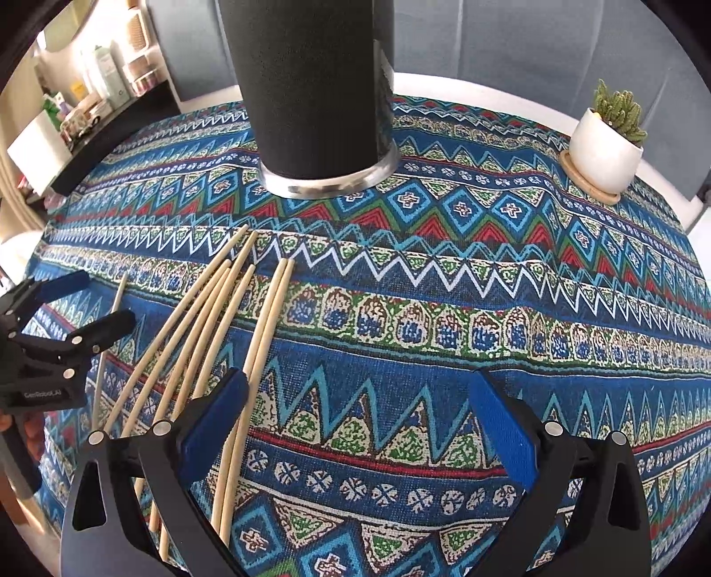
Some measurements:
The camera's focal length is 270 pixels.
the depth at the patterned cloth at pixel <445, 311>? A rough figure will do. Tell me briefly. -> Approximately 13 centimeters.
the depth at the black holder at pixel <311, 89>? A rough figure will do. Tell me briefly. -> Approximately 11 centimeters.
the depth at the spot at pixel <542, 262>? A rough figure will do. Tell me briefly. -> Approximately 13 centimeters.
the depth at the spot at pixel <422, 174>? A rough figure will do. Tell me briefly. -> Approximately 18 centimeters.
